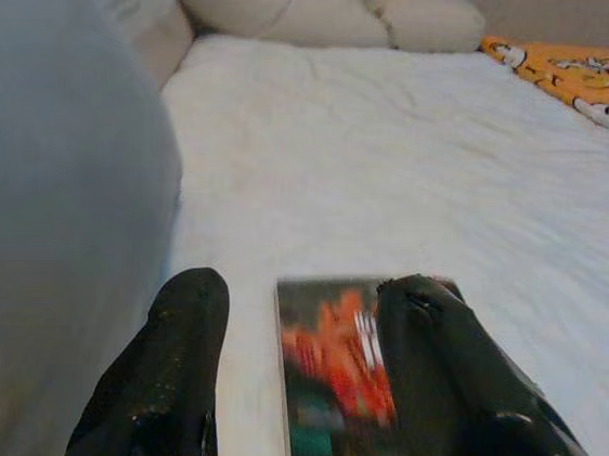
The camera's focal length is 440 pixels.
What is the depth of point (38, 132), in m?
0.18
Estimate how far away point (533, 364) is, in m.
0.32
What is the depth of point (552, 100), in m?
0.80
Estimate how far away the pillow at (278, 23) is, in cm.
96.8
